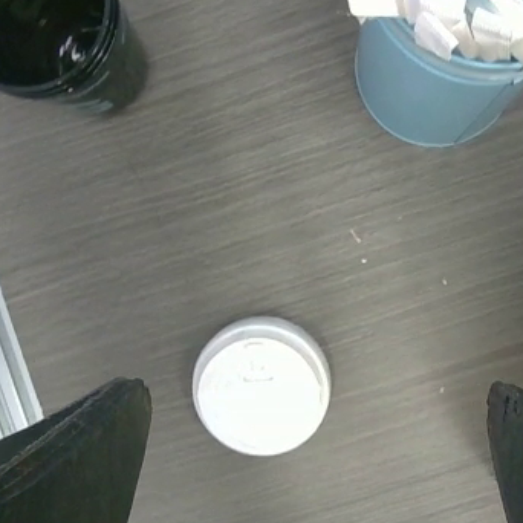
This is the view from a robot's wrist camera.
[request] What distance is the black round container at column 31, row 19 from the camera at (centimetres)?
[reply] 34.3
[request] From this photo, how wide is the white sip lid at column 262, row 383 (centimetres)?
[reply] 8.6
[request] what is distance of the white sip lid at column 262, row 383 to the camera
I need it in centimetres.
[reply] 38.0
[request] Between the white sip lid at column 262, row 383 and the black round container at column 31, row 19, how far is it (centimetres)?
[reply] 25.3
